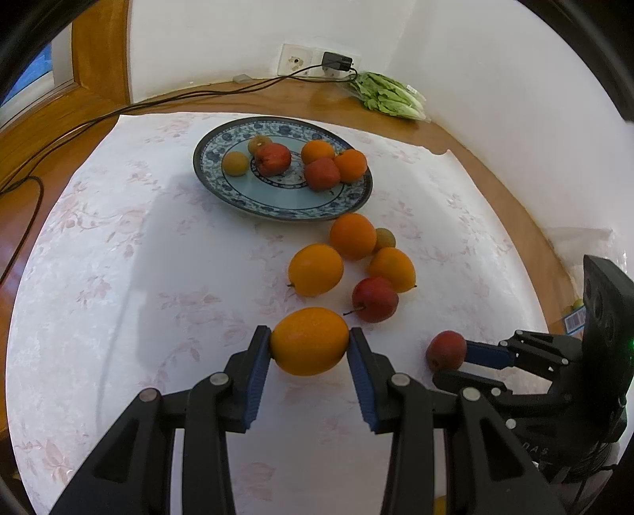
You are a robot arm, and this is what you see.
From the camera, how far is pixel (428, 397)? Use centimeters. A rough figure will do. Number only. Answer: 7
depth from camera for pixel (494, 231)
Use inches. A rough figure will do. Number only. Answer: 11
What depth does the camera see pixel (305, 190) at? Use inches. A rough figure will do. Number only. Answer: 8
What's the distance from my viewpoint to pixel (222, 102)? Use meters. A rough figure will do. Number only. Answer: 0.32
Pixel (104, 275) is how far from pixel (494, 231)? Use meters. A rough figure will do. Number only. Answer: 0.46
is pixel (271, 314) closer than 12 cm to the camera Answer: Nope
